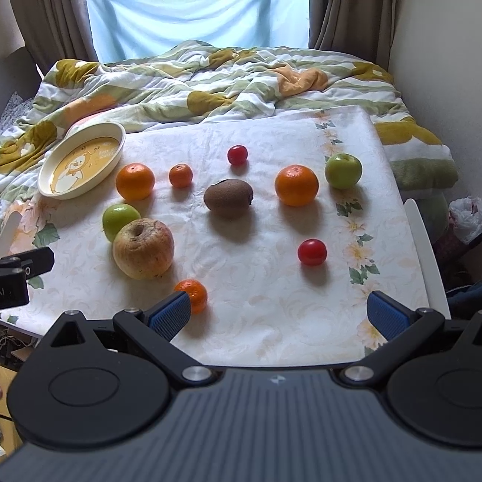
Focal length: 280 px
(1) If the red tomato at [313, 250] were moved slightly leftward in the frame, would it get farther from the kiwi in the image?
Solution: No
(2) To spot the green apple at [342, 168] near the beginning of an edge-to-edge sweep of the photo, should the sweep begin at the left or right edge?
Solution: Right
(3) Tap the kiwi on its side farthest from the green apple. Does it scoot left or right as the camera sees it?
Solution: Right
